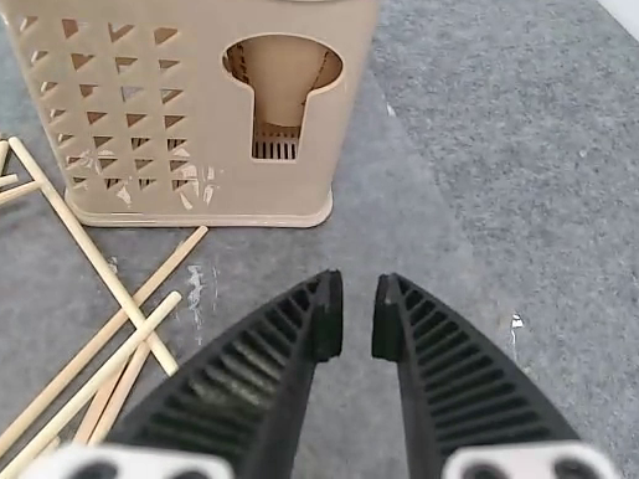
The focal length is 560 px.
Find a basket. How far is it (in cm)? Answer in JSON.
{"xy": [129, 70], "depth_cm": 23.0}
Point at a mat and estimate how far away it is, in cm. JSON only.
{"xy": [575, 169], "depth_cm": 42.3}
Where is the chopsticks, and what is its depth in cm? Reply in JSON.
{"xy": [113, 286], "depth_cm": 27.5}
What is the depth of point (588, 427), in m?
0.296
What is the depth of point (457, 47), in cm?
47.7
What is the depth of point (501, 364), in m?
0.098
